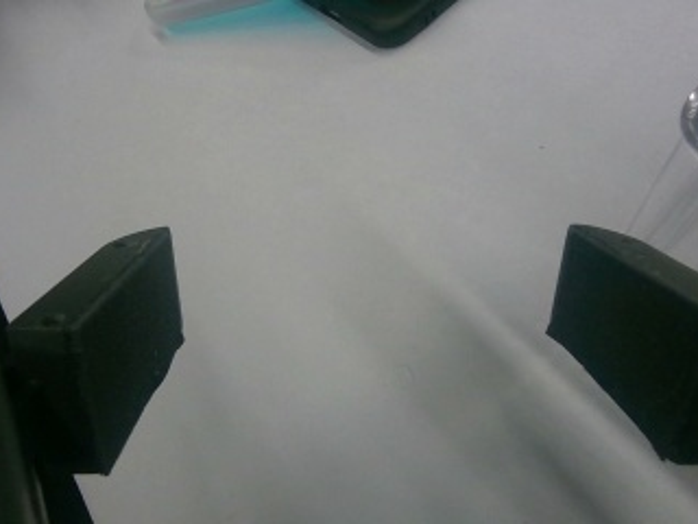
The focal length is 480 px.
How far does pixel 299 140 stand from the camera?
7.37 inches

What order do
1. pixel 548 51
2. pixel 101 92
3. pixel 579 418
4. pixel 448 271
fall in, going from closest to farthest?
pixel 579 418, pixel 448 271, pixel 548 51, pixel 101 92

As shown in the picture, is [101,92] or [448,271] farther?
[101,92]

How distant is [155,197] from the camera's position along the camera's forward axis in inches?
7.58

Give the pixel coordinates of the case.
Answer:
[384,18]

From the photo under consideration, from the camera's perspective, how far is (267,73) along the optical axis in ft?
0.684

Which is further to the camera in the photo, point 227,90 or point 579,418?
point 227,90

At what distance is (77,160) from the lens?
21.4cm

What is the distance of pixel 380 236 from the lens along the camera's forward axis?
161 millimetres

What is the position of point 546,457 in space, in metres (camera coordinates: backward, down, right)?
(-0.122, 0.050, 0.050)

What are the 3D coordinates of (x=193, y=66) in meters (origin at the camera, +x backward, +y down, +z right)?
(-0.222, -0.093, -0.074)

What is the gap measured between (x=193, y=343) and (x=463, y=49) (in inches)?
5.97

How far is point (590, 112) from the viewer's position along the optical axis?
0.162m

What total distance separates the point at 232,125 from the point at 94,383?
0.499 ft

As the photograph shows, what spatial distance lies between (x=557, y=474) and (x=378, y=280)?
72mm

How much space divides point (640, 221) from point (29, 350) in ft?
0.506

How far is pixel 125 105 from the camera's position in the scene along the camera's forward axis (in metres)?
0.222

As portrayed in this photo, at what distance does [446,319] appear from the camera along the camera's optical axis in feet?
0.471
